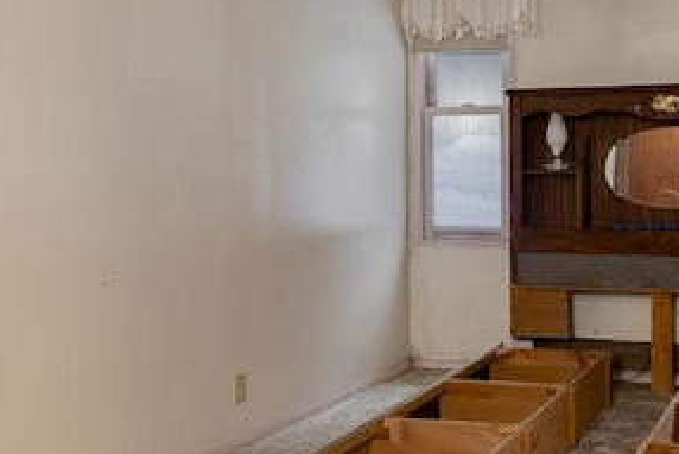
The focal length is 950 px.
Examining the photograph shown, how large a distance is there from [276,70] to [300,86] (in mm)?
212

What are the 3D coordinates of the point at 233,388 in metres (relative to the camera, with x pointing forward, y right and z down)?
(4.09, -0.42, 0.67)

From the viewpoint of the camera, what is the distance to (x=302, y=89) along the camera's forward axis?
4.54 metres

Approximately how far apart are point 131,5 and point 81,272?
963 mm

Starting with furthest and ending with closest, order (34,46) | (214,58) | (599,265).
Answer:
(599,265), (214,58), (34,46)

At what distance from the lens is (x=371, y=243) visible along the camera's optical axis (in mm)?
5159

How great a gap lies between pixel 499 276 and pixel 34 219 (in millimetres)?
2884

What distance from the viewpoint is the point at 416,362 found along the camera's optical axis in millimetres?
5607

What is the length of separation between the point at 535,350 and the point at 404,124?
1.70 meters

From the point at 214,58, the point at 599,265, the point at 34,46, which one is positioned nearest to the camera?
the point at 34,46

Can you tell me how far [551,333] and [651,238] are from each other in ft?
2.44

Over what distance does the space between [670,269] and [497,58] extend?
1.61 meters

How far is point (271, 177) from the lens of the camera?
170 inches

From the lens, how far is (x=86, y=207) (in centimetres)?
336

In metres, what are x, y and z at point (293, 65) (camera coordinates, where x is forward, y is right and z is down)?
(4.46, -0.20, -0.75)

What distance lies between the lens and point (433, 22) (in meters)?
5.33

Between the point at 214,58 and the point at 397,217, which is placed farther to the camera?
the point at 397,217

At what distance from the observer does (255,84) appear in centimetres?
420

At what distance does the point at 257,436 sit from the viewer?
13.8 ft

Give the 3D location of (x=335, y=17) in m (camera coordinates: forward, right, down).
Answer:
(4.80, -0.01, -1.05)

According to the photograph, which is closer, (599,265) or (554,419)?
(554,419)

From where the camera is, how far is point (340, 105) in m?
4.85

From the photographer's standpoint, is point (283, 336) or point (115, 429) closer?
point (115, 429)
